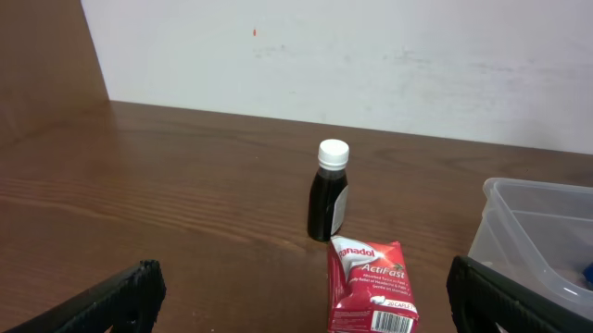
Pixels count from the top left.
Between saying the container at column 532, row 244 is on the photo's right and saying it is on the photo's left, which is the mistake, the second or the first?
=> The second
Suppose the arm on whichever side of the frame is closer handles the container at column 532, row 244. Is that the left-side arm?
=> No
